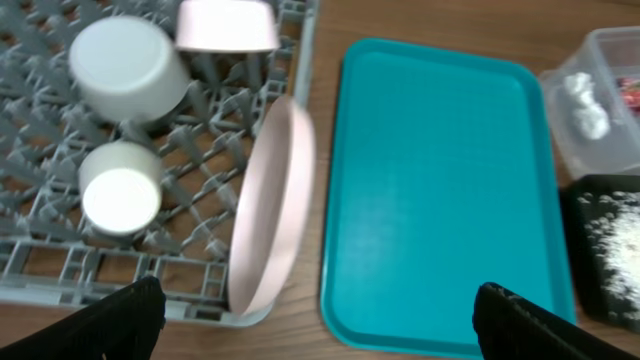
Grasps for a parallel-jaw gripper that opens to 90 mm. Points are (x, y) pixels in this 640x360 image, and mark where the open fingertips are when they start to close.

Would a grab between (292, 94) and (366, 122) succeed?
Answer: No

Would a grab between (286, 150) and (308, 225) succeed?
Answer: No

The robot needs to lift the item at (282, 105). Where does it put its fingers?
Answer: [[216, 204], [334, 243]]

